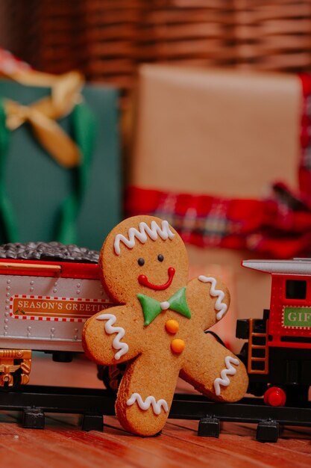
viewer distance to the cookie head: 62.7 cm
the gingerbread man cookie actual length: 11.9 cm
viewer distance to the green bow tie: 62.6 cm
